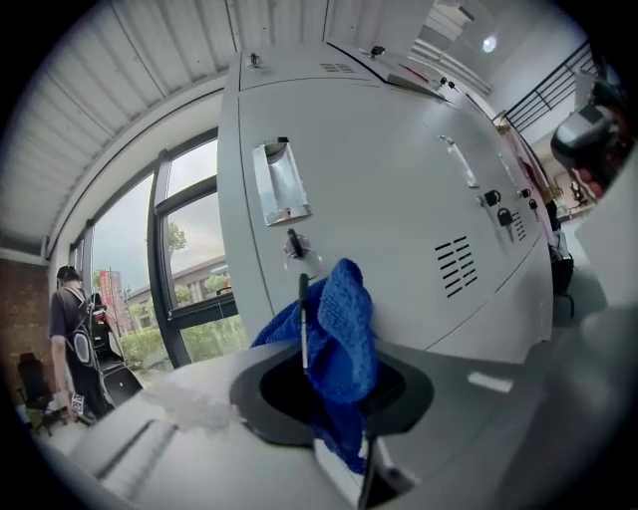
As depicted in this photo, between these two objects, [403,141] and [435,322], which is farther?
[403,141]

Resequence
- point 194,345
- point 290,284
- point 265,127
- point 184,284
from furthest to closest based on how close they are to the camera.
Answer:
point 194,345 > point 184,284 > point 265,127 > point 290,284

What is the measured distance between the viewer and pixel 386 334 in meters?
0.13

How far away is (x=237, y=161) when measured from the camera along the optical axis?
0.14 metres

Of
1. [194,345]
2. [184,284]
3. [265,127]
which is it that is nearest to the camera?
[265,127]

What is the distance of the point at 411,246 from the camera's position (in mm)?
142

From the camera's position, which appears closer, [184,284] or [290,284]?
[290,284]

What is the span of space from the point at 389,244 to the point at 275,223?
10.9cm

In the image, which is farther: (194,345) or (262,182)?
(194,345)

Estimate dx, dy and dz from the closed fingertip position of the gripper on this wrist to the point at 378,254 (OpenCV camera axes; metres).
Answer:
(0.045, -0.057, 0.027)

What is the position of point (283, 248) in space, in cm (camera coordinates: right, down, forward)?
(-3.4, -0.9, 12.8)

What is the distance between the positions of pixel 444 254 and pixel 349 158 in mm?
153

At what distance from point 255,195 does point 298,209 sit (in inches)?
1.78

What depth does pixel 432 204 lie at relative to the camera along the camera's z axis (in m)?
0.15

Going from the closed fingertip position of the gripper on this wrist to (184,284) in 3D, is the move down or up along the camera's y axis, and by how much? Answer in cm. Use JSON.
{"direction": "down", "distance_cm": 14.1}

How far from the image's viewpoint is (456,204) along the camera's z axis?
15.9cm

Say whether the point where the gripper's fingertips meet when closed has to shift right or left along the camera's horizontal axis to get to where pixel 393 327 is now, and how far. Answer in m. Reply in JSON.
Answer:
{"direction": "right", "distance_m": 0.060}

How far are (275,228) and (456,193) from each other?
242 millimetres

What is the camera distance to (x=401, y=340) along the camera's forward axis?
0.13 meters

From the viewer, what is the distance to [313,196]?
138mm

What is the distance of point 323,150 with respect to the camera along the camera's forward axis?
0.483 feet

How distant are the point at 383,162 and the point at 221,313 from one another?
40.04 inches

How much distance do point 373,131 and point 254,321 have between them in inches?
10.22

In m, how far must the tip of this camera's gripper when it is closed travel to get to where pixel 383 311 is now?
0.05

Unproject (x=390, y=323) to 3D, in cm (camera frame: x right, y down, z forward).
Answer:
(6.4, 6.2, 13.0)

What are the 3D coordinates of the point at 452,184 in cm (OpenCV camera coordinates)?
(18.6, -10.6, 16.3)

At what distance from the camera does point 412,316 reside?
13.3 centimetres
